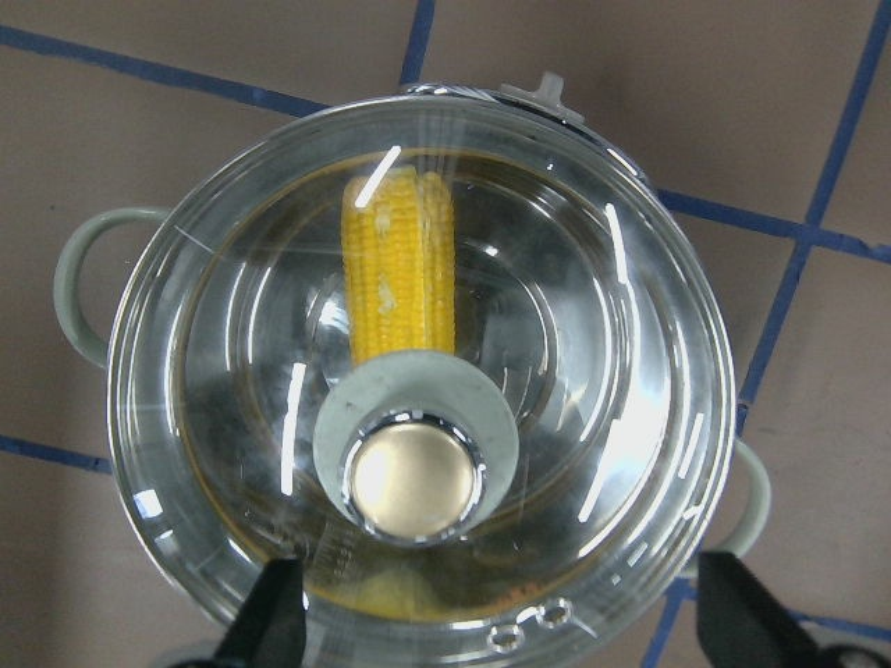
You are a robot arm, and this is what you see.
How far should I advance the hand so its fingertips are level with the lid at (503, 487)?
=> 6.2 cm
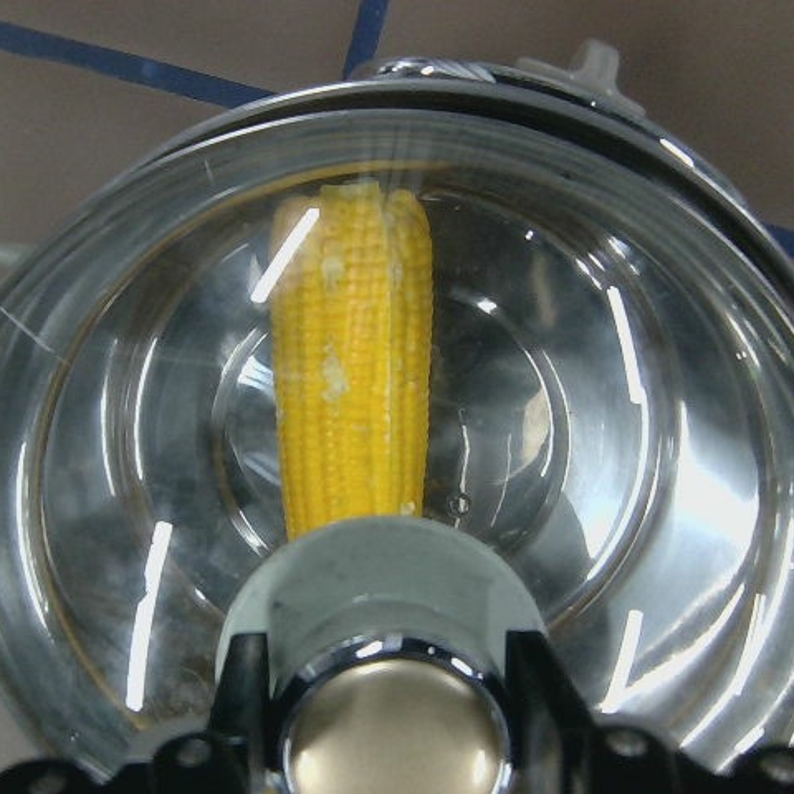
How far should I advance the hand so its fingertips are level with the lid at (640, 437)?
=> 10.4 cm
